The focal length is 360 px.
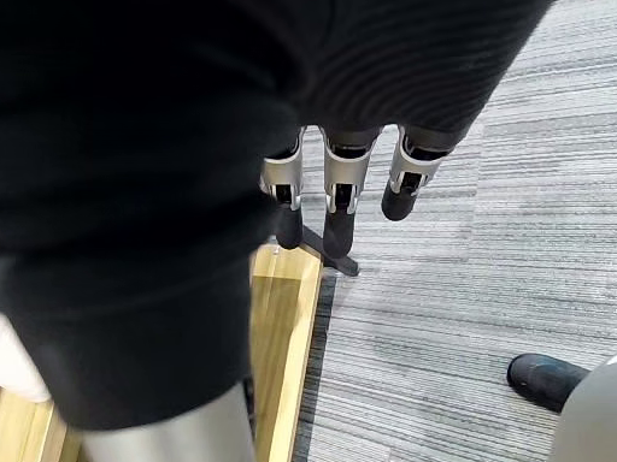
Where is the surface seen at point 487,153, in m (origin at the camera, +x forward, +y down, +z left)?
(0.604, -0.126, -0.292)

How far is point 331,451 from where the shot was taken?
1.871 ft

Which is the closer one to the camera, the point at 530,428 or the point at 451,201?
the point at 530,428

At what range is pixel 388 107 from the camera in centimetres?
7.3

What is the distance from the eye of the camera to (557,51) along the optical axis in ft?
1.987

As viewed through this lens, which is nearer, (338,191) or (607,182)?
(338,191)

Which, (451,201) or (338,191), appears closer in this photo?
(338,191)

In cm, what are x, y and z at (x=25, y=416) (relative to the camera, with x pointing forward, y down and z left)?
(26.1, 13.8, 21.0)

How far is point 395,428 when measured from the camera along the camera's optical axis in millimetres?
535

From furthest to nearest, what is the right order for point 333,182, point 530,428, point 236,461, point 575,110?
point 575,110
point 530,428
point 333,182
point 236,461

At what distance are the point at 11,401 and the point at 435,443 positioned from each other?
509 mm

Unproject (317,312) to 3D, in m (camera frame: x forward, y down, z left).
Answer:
(0.665, 0.152, -0.017)

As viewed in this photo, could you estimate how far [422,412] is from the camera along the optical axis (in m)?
0.525

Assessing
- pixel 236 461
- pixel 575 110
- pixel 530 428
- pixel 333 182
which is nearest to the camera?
pixel 236 461

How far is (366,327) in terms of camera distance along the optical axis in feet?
1.998

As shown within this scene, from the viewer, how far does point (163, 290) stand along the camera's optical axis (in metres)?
0.047

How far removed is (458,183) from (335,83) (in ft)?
1.969

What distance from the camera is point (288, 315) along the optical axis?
0.574 m

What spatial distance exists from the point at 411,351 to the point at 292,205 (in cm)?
48.7

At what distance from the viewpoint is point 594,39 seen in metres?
0.585

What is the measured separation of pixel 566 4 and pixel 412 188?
696 millimetres

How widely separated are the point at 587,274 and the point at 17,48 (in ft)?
2.012

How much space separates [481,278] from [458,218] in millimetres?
105
